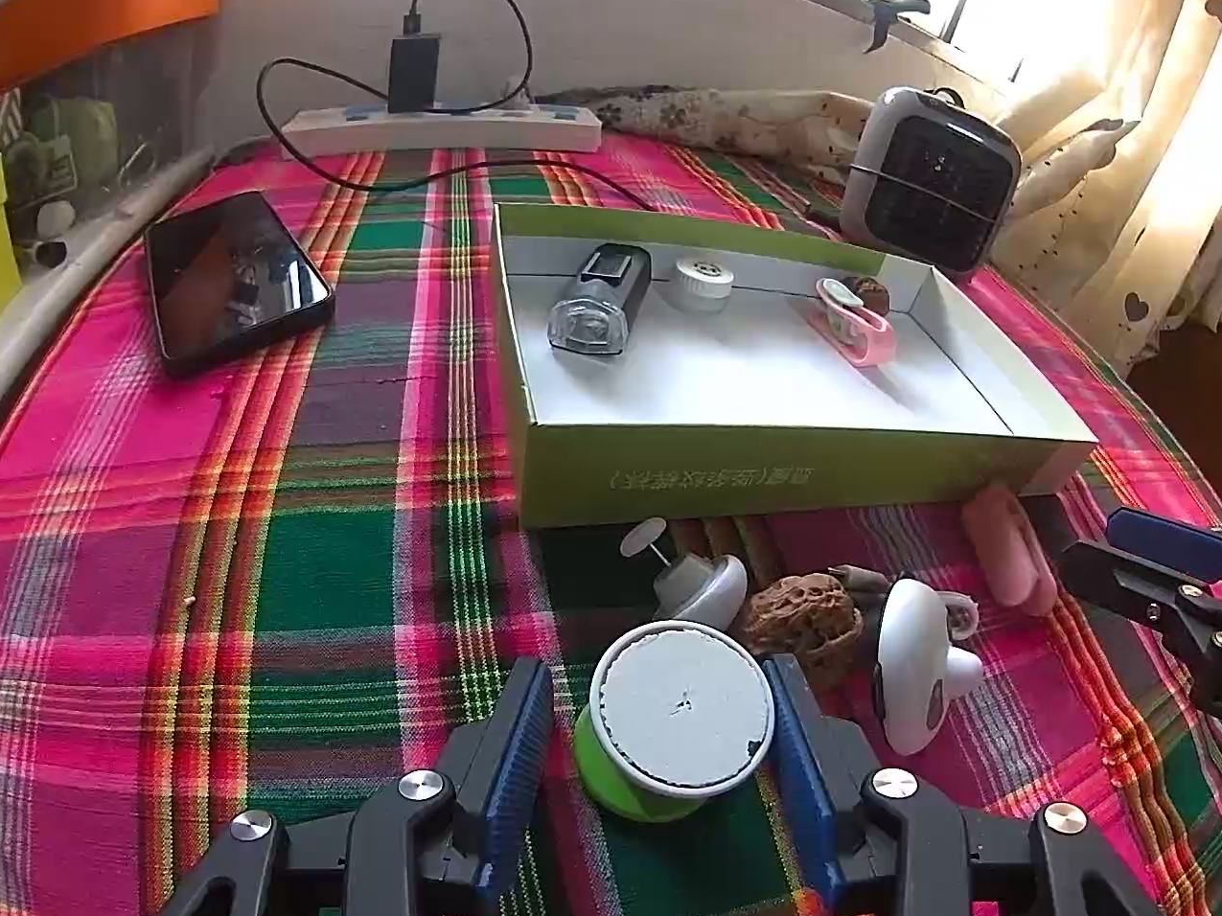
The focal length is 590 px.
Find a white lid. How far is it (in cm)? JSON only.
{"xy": [681, 718], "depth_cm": 9.9}
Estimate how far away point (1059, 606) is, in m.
0.186
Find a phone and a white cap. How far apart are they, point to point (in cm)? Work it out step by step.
Phone: at (233, 282), depth: about 18.9 cm
White cap: at (703, 282), depth: about 23.3 cm
Difference in the image plane: about 19.9 cm
Depth difference = 23.3 - 18.9 = 4.4 cm
Distance = sqrt(difference in the image plane^2 + depth difference^2) = sqrt(19.9^2 + 4.4^2) = 20.4 cm
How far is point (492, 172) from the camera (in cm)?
33.6
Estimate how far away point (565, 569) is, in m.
0.152
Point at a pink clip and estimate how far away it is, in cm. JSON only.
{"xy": [856, 331], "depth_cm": 24.5}
